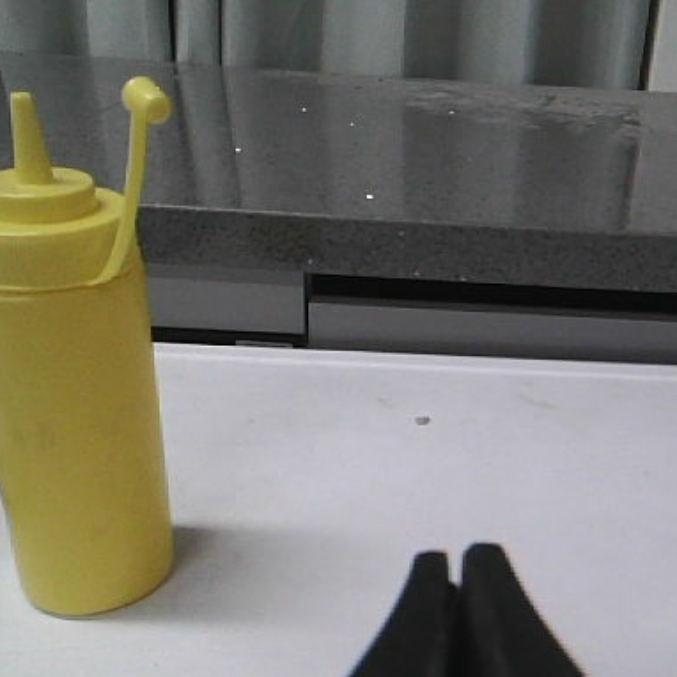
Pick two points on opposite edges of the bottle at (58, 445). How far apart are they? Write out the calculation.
Actual size ≈ 17.6 cm
Edges: (56, 168), (60, 614)
Apparent size = √((60 - 56)² + (614 - 168)²) = 446 px
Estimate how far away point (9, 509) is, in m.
0.344
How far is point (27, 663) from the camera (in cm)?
33.6
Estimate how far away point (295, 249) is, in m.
0.557
